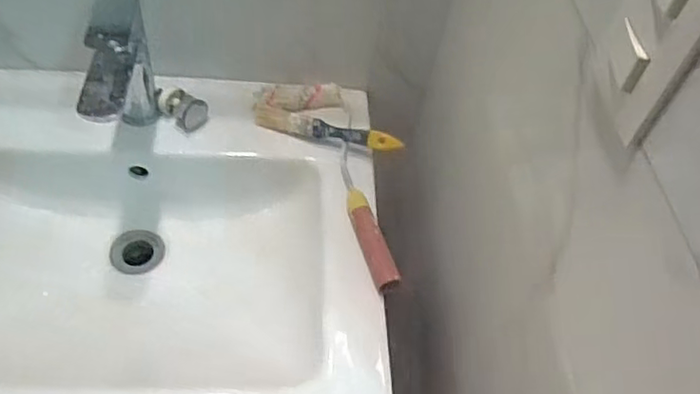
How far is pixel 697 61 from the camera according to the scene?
287 millimetres

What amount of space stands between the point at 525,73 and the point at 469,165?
14.1cm

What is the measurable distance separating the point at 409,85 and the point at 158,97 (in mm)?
318

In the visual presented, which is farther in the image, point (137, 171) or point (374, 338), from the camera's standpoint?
point (137, 171)

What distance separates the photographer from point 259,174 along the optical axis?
77.6cm

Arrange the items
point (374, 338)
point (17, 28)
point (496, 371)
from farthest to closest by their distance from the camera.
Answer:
point (17, 28) > point (496, 371) > point (374, 338)

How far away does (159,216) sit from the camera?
0.773m

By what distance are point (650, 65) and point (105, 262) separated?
63.3 centimetres

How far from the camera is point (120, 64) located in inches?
24.67

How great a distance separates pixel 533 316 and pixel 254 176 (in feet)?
1.209

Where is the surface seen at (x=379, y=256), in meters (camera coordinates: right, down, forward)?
(0.031, 0.061, 0.636)

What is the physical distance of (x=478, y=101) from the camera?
31.52 inches

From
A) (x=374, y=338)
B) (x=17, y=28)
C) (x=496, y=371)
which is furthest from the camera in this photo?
(x=17, y=28)

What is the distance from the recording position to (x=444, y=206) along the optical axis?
0.861m

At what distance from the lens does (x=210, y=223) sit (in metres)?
0.781

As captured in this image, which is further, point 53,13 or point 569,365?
point 53,13

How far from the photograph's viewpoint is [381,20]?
775 millimetres

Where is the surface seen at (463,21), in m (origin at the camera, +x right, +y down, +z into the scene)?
(0.140, -0.216, 0.764)

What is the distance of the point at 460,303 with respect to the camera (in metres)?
0.730

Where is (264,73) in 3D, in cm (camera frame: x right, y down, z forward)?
(-10.9, -15.8, 79.6)

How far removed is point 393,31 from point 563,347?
0.425 m

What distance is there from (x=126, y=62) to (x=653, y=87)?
1.648 feet
